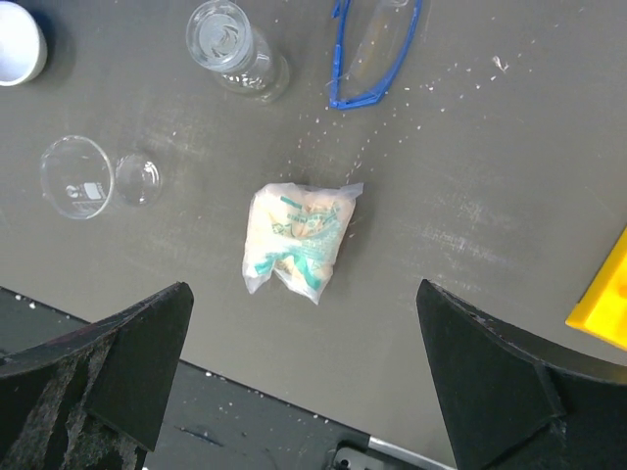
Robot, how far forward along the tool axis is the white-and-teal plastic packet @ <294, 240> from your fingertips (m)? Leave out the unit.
0.096
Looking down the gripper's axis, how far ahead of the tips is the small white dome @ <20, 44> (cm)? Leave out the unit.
24.6
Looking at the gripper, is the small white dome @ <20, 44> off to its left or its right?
left
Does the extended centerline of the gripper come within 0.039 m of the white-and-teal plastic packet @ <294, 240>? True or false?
False.
